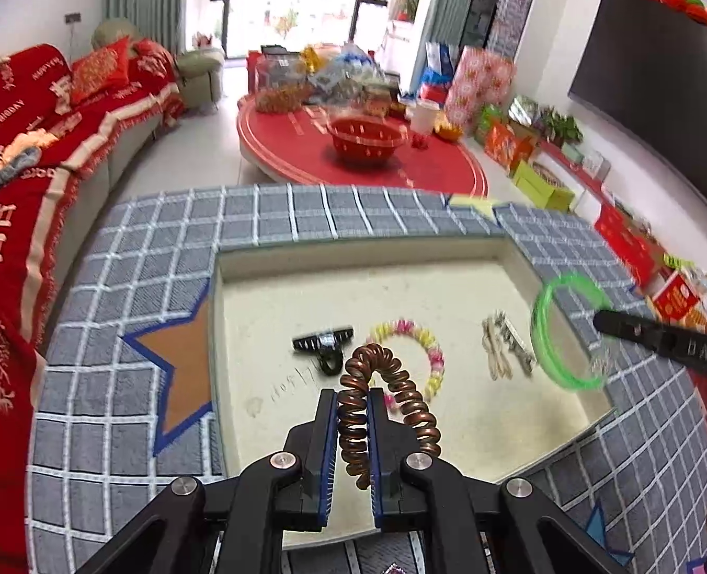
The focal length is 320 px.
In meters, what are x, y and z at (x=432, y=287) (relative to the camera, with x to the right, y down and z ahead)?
(0.072, 0.000, 0.287)

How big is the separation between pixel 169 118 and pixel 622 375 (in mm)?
2357

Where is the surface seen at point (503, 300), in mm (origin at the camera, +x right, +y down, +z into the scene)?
(148, 11, 295)

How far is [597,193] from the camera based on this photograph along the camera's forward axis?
144.2cm

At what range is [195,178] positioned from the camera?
1.36m

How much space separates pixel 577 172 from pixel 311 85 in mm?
1660

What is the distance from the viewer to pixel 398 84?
112.4cm

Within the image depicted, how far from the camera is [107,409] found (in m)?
0.17

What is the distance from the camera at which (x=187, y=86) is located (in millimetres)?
1661

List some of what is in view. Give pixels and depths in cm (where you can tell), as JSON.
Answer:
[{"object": "pastel bead bracelet", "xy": [414, 344]}, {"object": "cream tray", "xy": [518, 267], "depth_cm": 30.6}, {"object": "copper spiral hair tie", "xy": [386, 375]}, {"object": "silvery hair clip", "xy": [517, 344], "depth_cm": 25.6}]

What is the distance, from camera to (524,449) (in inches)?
7.59

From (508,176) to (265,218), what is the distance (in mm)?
2087

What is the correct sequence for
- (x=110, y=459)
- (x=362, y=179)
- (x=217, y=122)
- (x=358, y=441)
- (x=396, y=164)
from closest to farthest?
(x=358, y=441)
(x=110, y=459)
(x=362, y=179)
(x=396, y=164)
(x=217, y=122)

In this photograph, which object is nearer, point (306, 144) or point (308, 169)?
point (308, 169)

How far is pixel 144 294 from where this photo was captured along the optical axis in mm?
239

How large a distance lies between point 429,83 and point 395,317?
3000 millimetres

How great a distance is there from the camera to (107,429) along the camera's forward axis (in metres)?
0.16

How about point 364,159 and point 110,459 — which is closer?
point 110,459
